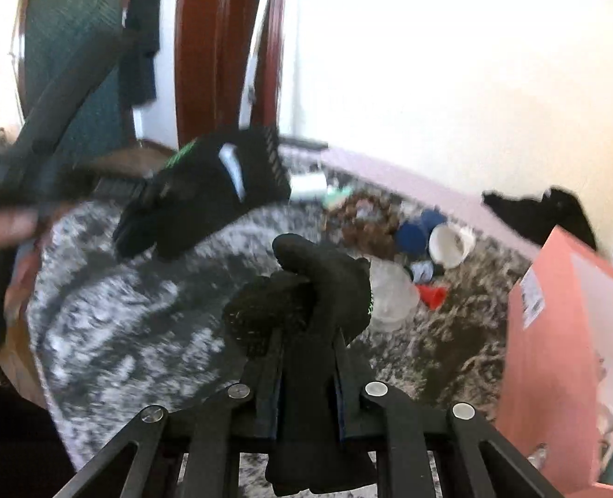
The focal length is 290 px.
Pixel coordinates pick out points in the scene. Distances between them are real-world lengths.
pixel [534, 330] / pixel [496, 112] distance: 22.5 inches.
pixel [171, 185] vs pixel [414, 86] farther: Pixel [414, 86].
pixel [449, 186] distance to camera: 28.0 inches.
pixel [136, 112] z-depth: 73.7 inches.
